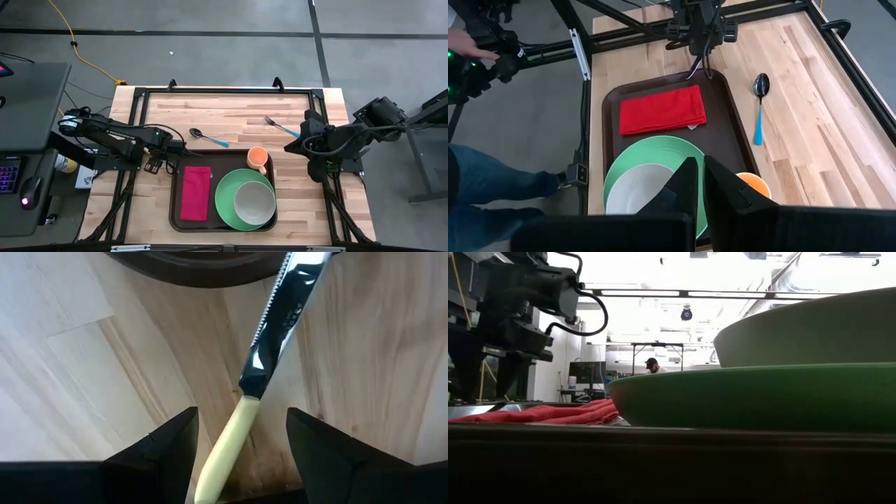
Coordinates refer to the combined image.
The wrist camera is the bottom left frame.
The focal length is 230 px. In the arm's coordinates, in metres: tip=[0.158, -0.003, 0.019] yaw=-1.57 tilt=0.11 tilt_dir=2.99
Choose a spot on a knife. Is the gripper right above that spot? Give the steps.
Knife: at (280, 315)
Where the gripper would land: (244, 400)
Error right in the picture: about 0.014 m
Error up in the picture: about 0.047 m
Picture right, in the arm's axes = (cos(yaw), sin(yaw)) = (cos(-1.57), sin(-1.57)) = (0.001, -1.000)
Picture up, in the arm's axes = (-sin(yaw), cos(yaw)) = (1.000, 0.001)
Move = error right * picture right + error up * picture up = 0.014 * (0.001, -1.000) + 0.047 * (1.000, 0.001) = (0.047, -0.014) m
Goal = tip + move = (0.158, -0.003) + (0.047, -0.014) = (0.205, -0.017) m
Distance to move = sqrt(0.047^2 + (-0.014)^2) = 0.049 m
Lined up (within 0.02 m)? 0.049 >= 0.02, so no
